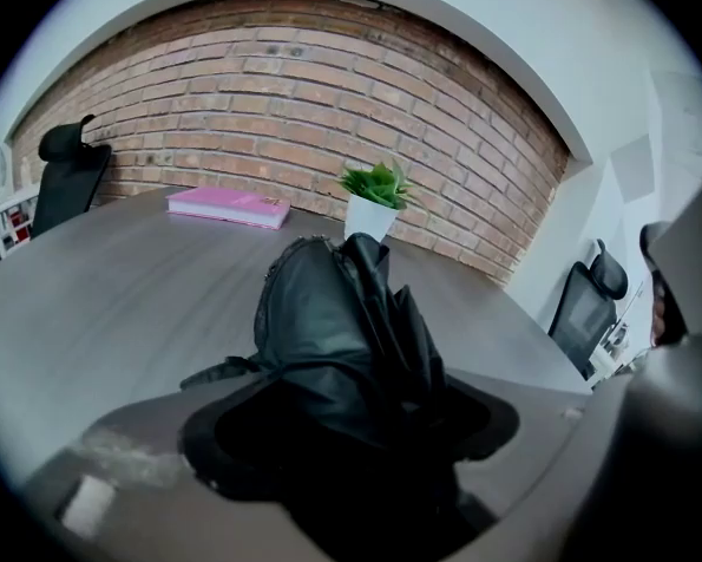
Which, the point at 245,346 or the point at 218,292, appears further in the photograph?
the point at 218,292

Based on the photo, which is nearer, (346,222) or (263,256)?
(263,256)

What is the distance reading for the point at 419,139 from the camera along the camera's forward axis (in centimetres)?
39.3

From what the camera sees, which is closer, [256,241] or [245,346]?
[245,346]

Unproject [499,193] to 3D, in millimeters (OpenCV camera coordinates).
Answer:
(507, -301, 464)

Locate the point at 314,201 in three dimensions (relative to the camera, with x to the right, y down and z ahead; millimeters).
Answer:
(-103, -225, 471)

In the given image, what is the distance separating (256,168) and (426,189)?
48.7cm

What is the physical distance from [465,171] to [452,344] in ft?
1.72

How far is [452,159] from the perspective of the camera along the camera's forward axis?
0.42 meters

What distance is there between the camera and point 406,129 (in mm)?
378

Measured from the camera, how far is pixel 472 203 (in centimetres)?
48.7

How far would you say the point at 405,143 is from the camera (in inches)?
15.70

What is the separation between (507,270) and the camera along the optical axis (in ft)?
2.07

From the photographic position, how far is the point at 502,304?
15.28 inches

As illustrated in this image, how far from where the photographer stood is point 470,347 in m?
0.20

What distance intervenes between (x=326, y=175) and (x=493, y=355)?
1.734 ft

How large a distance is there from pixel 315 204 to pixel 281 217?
0.18 m
